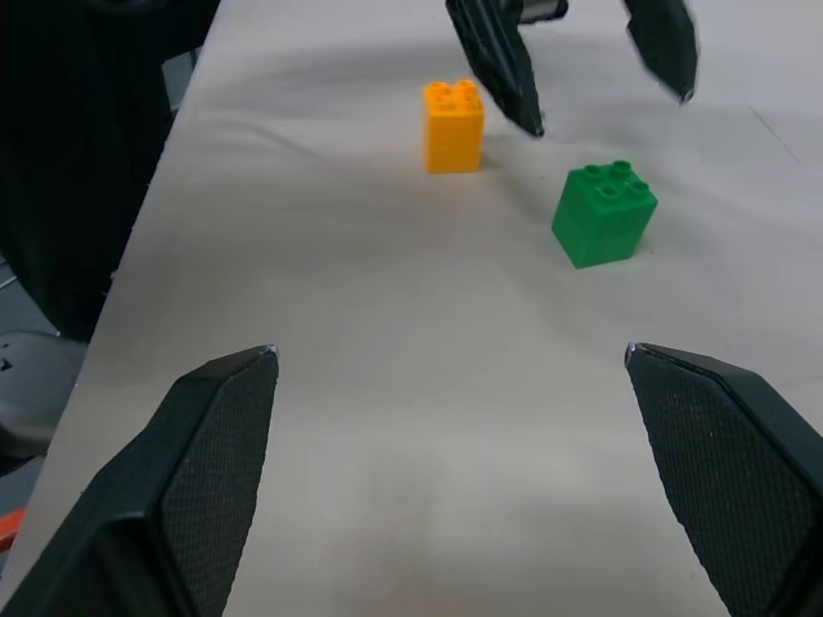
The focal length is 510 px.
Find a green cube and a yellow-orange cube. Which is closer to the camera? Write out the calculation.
Green cube: at (606, 214), depth: about 22.1 cm
Yellow-orange cube: at (454, 125), depth: about 26.7 cm
Compare the depths: 22.1 < 26.7
Closer: green cube
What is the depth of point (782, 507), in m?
0.062
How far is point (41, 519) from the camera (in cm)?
16.6
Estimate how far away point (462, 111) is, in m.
0.265
